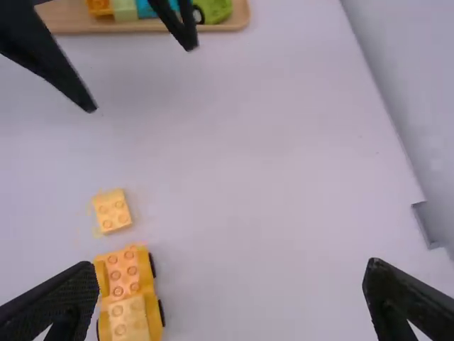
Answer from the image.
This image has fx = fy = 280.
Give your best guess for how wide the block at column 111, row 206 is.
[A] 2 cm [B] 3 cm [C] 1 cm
B

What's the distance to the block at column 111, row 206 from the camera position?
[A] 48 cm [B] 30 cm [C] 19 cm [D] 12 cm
B

